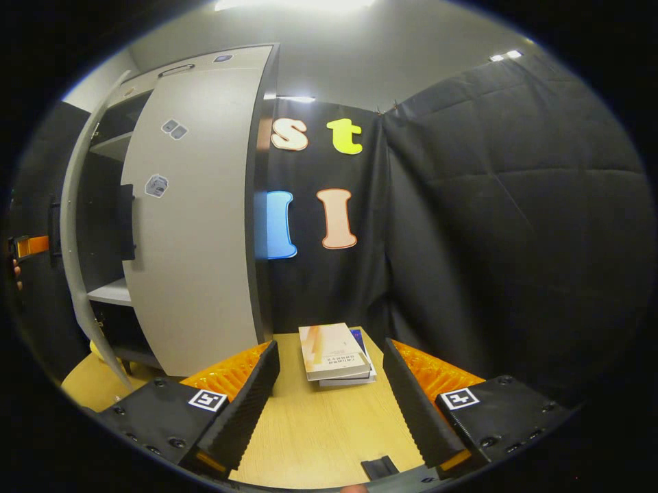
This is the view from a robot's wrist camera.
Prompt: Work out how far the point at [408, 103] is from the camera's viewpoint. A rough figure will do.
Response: 837 millimetres

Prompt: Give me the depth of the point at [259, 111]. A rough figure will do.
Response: 333 millimetres

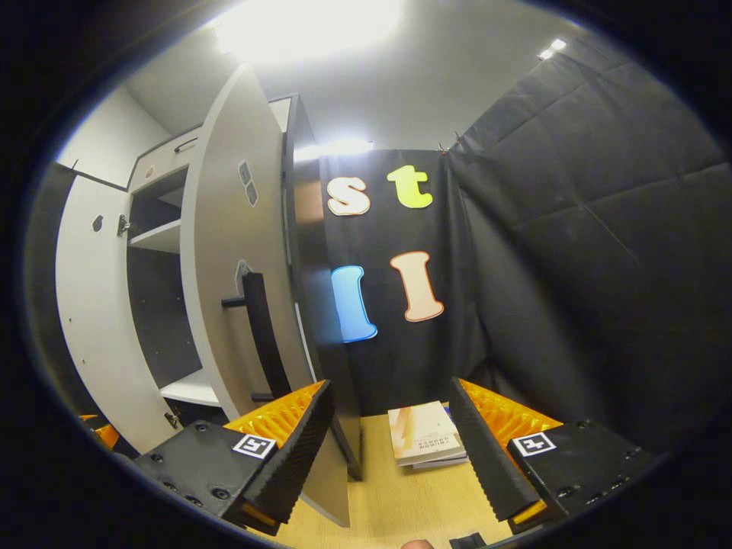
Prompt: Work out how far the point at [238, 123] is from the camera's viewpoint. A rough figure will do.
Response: 194 millimetres

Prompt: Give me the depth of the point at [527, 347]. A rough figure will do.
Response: 696 millimetres

